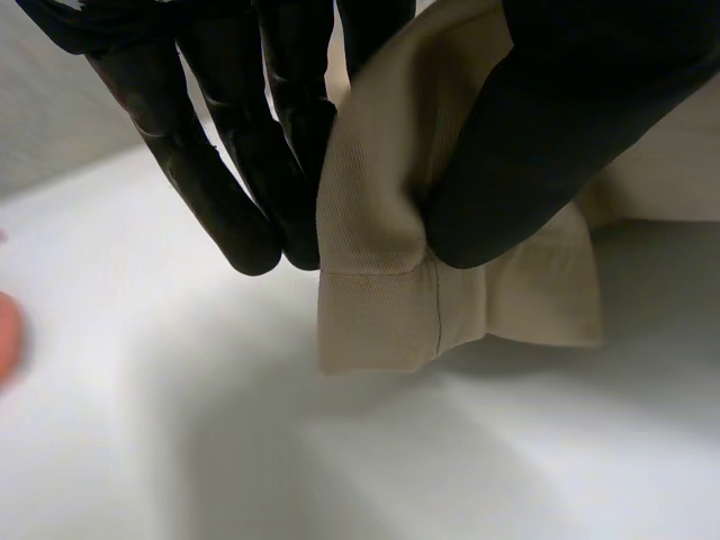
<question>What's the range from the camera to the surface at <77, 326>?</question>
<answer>246 mm</answer>
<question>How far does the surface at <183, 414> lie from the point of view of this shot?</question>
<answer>179 mm</answer>
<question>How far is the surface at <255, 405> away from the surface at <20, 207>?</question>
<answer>473 mm</answer>
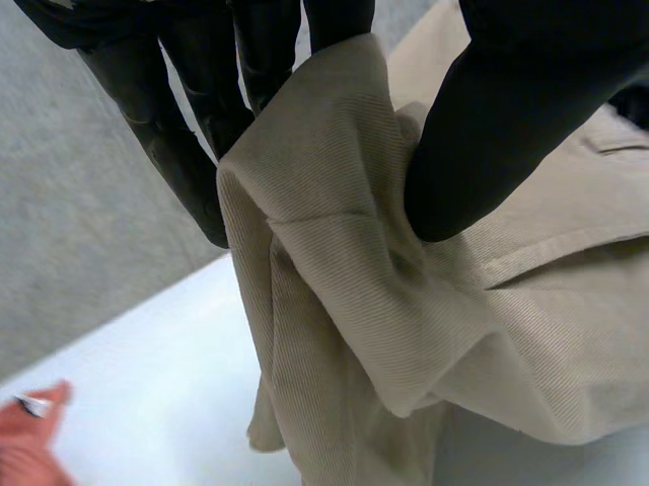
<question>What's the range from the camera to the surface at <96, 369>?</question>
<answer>491 mm</answer>
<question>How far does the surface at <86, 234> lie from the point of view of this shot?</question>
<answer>576 mm</answer>
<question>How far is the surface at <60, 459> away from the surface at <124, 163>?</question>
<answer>398 mm</answer>
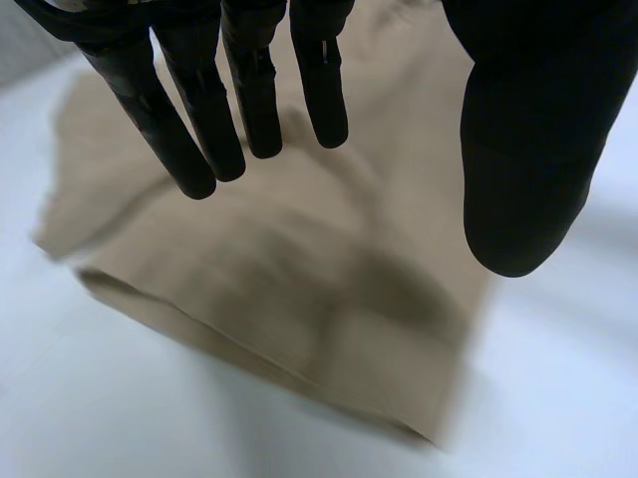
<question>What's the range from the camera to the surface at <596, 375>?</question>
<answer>200 mm</answer>
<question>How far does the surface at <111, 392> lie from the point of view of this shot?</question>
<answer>221 mm</answer>
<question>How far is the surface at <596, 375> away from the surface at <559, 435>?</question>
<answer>39 mm</answer>
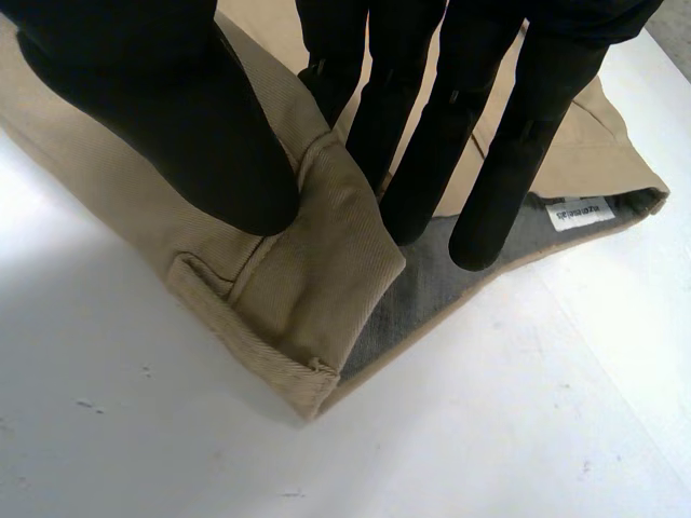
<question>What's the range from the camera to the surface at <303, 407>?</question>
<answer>132 mm</answer>
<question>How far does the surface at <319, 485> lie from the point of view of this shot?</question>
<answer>130 mm</answer>
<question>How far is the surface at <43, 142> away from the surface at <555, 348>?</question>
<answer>222 mm</answer>
